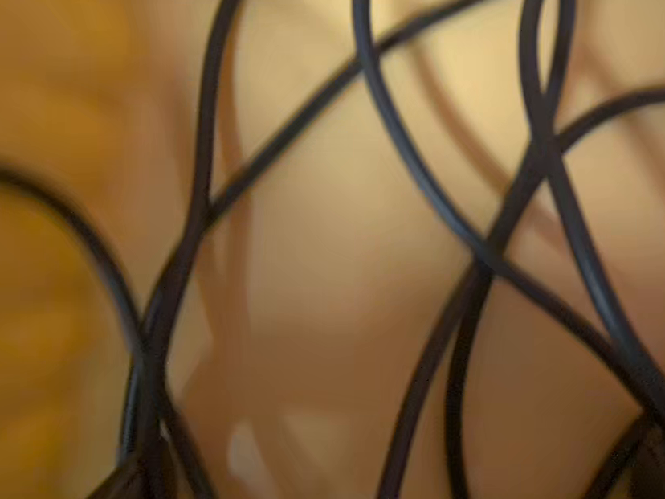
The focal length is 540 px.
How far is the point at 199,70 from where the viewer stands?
104mm

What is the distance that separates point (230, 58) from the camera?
0.103m

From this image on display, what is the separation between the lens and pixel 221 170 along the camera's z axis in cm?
10.6

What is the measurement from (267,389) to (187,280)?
0.079 feet

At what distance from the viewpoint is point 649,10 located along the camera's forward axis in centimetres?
9.3

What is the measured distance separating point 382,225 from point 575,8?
0.054 meters

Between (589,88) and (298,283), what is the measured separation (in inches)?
2.59

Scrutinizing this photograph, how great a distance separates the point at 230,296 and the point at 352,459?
3.6 centimetres

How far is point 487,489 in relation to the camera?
0.104 meters

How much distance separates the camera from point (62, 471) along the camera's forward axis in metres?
0.113

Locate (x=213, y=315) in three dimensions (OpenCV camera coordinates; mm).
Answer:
(-22, 11, 108)

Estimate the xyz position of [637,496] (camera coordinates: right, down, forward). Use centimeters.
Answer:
(5.4, 4.0, 9.6)

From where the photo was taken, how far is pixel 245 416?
109 millimetres

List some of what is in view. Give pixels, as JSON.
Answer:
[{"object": "cables", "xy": [368, 30]}]

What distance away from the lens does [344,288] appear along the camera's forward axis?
105mm
